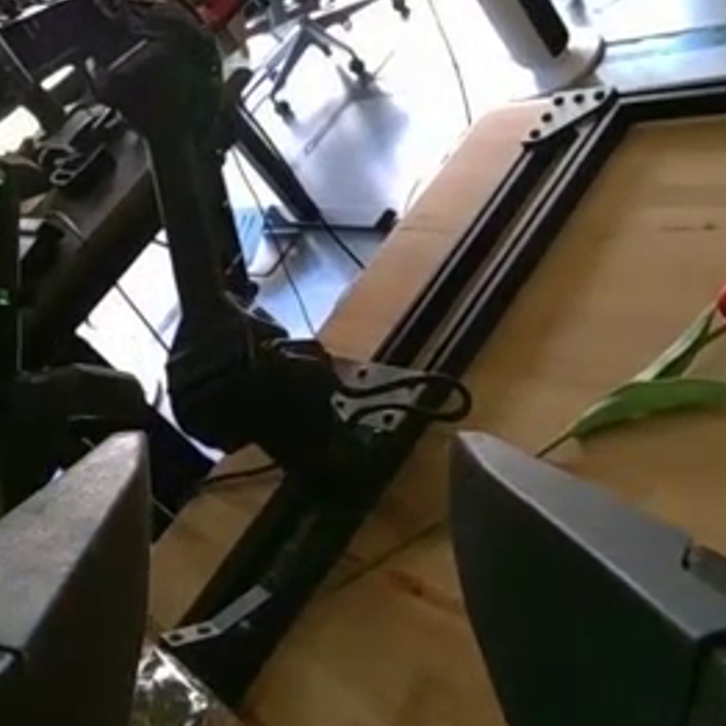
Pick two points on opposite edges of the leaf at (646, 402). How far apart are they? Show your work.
Physical span ≈ 7.8 cm
Opposite edges: (582, 417), (725, 384)
Span in pixels = √((725 - 582)² + (417 - 384)²) = 147 px
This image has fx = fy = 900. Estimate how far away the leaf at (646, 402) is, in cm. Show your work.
Depth = focal length × physical span / span in pixels = 900 × 7.8 / 147 = 47.8 cm
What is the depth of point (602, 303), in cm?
60.0
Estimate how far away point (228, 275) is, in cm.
60.2
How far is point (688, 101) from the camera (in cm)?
66.6
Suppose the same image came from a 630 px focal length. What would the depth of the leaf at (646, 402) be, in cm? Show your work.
Depth = focal length × physical span / span in pixels = 630 × 7.8 / 147 = 33.4 cm
